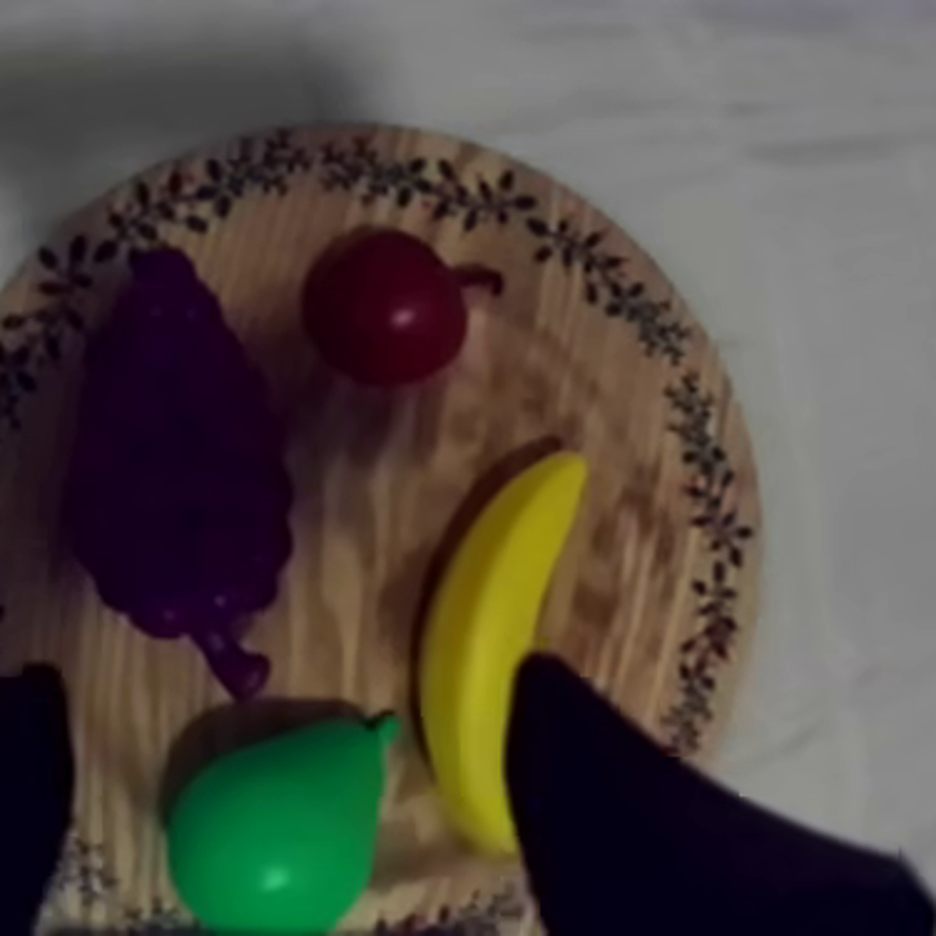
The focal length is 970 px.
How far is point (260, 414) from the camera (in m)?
0.275
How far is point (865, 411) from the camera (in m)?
0.372
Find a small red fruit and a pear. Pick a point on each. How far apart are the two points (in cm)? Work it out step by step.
Small red fruit: at (382, 307), depth ≈ 28.2 cm
Pear: at (275, 835), depth ≈ 26.4 cm
Gap across the image ≈ 15.6 cm
Depth gap = 28.2 - 26.4 = 1.8 cm
Total distance = √(gap across the image² + depth gap²) = √(15.6² + 1.8²) = 15.7 cm
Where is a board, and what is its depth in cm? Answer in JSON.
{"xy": [374, 526], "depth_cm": 32.1}
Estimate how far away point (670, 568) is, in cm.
34.7
